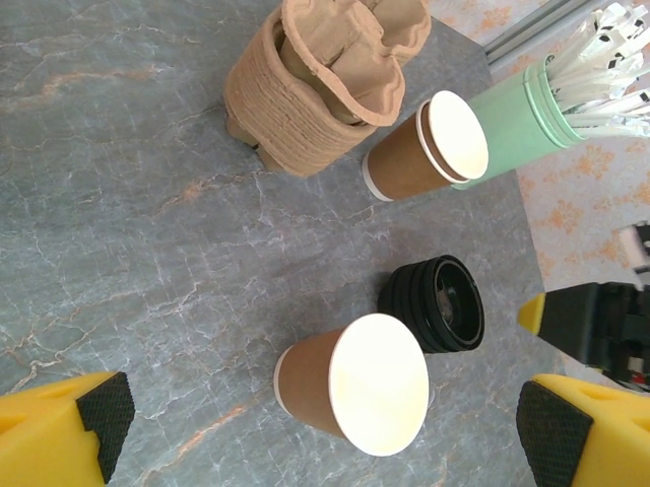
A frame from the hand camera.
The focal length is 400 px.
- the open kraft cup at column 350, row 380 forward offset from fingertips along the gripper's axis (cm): 11
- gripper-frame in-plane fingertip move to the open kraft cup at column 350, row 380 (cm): right 2, down 11
